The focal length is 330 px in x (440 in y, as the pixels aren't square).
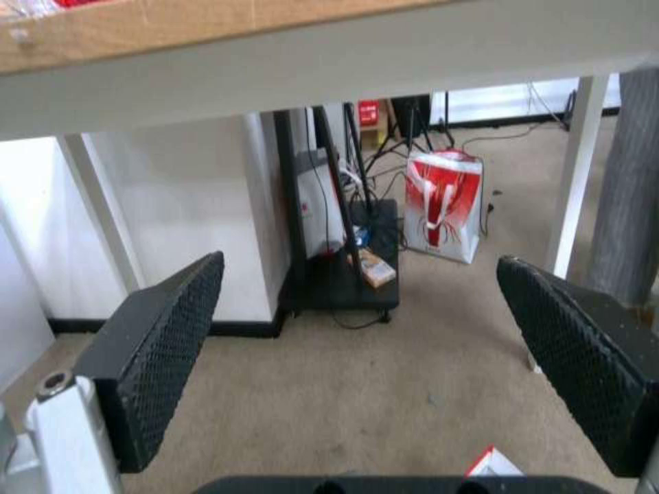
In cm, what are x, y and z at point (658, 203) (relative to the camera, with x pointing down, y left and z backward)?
(-8.3, -84.0, -84.1)

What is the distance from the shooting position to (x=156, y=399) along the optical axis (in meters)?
0.079

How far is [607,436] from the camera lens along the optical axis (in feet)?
0.244

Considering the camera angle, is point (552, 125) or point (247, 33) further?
point (552, 125)

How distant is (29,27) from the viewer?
20.2cm

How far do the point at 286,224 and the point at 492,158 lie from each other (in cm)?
157.9

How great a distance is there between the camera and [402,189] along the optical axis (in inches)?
75.85

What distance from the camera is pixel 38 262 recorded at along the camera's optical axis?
3.934ft

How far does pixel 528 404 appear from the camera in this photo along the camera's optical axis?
83.6 cm

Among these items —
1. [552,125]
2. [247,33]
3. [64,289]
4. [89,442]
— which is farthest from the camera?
[552,125]

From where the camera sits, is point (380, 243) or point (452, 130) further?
point (452, 130)

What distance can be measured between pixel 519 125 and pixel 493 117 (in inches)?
7.87

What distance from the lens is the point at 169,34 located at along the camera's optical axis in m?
0.187

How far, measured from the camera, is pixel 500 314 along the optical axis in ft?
3.591

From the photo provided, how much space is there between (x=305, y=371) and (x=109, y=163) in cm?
76.1

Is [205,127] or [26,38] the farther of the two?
[205,127]

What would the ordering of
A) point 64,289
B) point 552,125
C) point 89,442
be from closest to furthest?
point 89,442 → point 64,289 → point 552,125

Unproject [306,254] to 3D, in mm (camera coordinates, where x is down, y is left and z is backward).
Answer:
(22, 83, -1187)

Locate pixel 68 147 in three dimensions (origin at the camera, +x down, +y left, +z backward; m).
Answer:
(-0.195, 0.686, -0.867)

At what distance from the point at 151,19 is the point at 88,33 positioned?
0.043 metres

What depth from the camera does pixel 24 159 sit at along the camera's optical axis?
1.049 meters

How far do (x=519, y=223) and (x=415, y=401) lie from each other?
3.252ft

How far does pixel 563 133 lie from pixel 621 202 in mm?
1846
